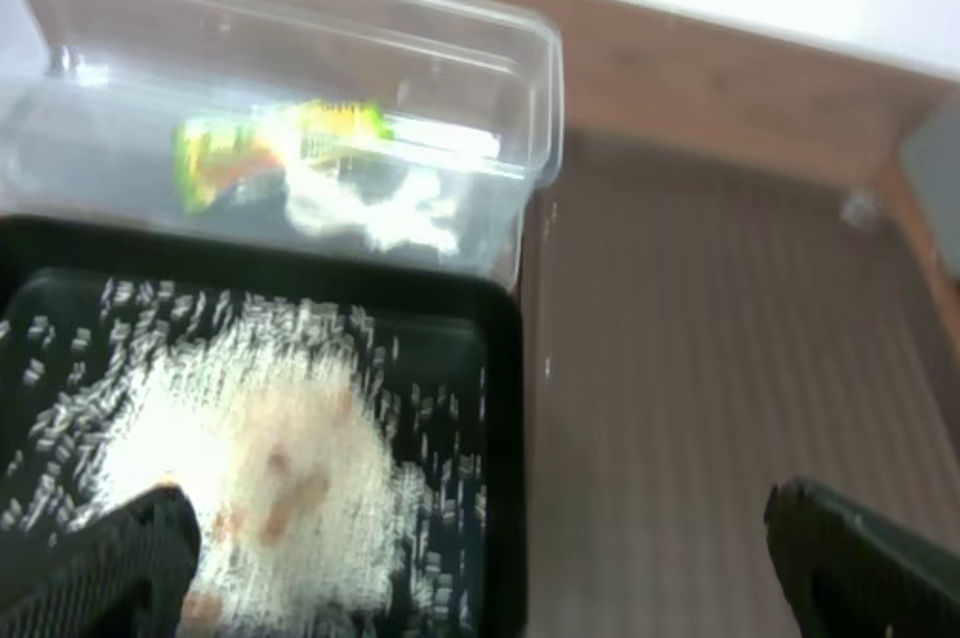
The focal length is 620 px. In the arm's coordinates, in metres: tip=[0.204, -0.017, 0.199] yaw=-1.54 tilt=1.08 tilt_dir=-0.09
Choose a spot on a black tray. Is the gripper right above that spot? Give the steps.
Black tray: at (27, 266)
Going straight down, the gripper lands: below the image
Offset right in the image ~ -0.192 m
Offset up in the image ~ 0.165 m
Image right, in the arm's axes = (cos(yaw), sin(yaw)) = (cos(-1.54), sin(-1.54)) = (0.031, -1.000)
Image up, in the arm's axes = (-sin(yaw), cos(yaw)) = (1.000, 0.031)
Move = offset right * image right + offset up * image up = -0.192 * (0.031, -1.000) + 0.165 * (1.000, 0.031) = (0.159, 0.197) m
Goal = tip + move = (0.204, -0.017) + (0.159, 0.197) = (0.363, 0.180) m
Length of the move = sqrt(0.159**2 + 0.197**2) = 0.253 m
Lined up (within 0.02 m)? 0.253 >= 0.02, so no
